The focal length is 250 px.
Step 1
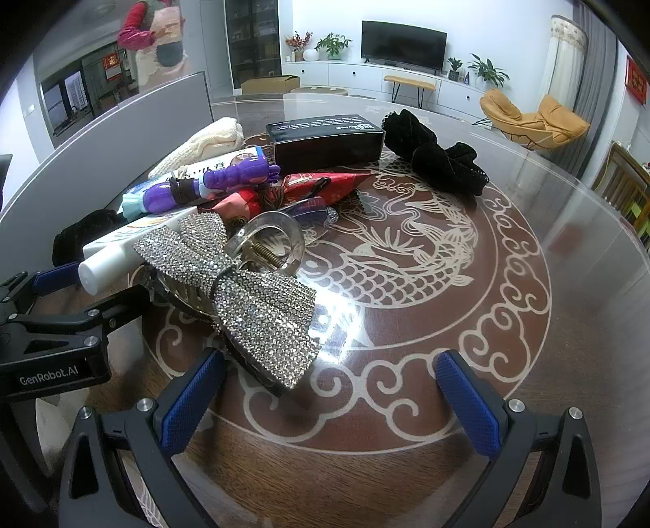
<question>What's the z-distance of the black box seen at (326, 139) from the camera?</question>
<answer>roughly 210 mm</answer>
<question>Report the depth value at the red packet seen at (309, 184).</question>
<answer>roughly 175 mm</answer>
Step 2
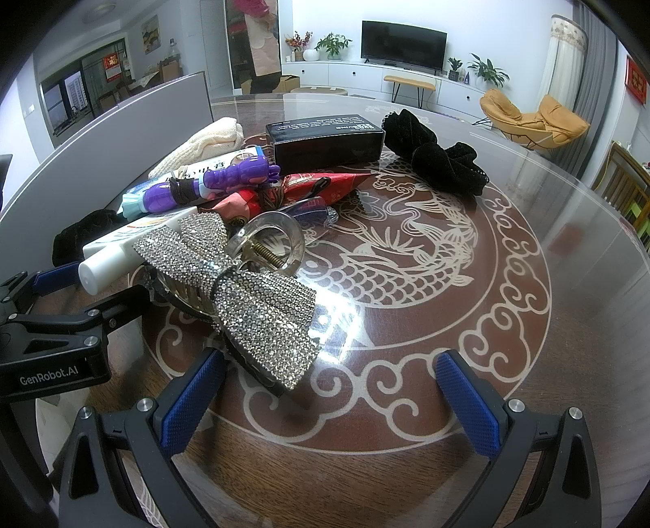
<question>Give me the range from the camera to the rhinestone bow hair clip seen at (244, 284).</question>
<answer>roughly 104 mm</answer>
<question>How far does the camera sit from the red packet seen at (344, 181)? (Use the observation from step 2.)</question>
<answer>roughly 179 mm</answer>
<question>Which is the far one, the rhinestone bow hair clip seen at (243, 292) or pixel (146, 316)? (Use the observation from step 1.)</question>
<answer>pixel (146, 316)</answer>
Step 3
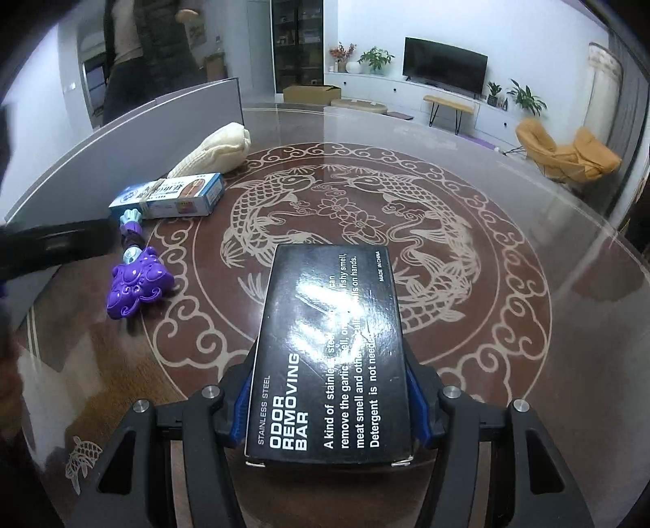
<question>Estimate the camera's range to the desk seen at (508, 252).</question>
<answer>roughly 193 mm</answer>
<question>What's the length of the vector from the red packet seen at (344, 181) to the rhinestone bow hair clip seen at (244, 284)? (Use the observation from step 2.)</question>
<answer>roughly 116 mm</answer>
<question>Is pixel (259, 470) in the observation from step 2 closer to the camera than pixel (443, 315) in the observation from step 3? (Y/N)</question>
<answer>Y</answer>
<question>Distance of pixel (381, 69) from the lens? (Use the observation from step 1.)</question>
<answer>roughly 2009 mm</answer>
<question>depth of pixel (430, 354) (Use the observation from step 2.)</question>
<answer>roughly 126 mm</answer>
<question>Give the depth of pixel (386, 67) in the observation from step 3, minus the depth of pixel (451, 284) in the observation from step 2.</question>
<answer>2000 mm</answer>
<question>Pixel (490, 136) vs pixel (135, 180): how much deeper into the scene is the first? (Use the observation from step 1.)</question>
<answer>roughly 123 mm</answer>
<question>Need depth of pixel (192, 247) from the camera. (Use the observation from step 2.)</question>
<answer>roughly 105 mm</answer>
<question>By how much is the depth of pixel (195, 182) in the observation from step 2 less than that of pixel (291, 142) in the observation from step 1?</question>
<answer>40 mm</answer>
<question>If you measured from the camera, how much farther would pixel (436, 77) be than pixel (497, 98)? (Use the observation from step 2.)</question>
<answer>roughly 633 mm</answer>
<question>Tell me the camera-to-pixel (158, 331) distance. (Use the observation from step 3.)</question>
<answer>roughly 144 mm</answer>
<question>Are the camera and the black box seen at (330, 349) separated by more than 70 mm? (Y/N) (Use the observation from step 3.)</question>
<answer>Y</answer>
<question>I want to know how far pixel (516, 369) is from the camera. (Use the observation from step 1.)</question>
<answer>roughly 115 mm</answer>
